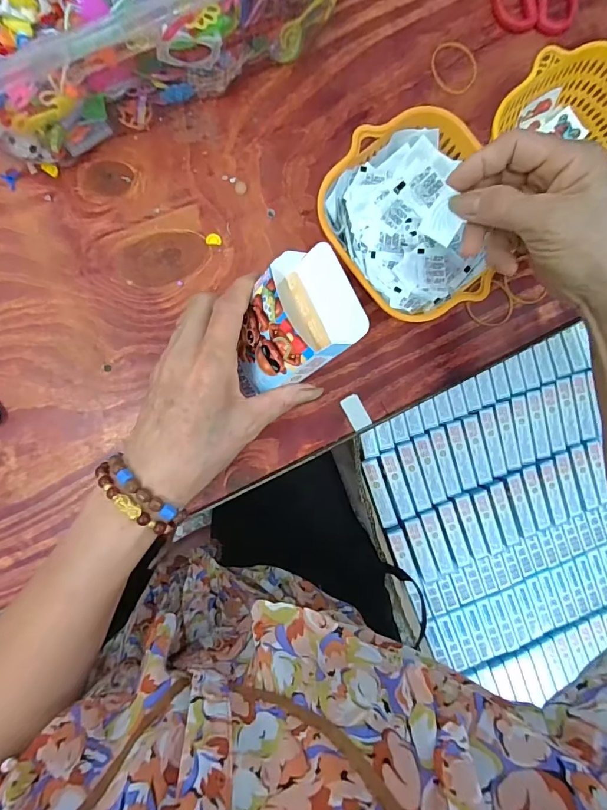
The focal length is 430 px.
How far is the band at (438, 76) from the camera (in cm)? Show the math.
Opposite edges: (453, 41), (454, 96)
True size: about 4.9 cm
Size in the image = sqrt((454 - 453)^2 + (96 - 41)^2) = 55 px
Depth = focal length * true size / size in the image = 430 * 4.9 / 55 = 38.3 cm
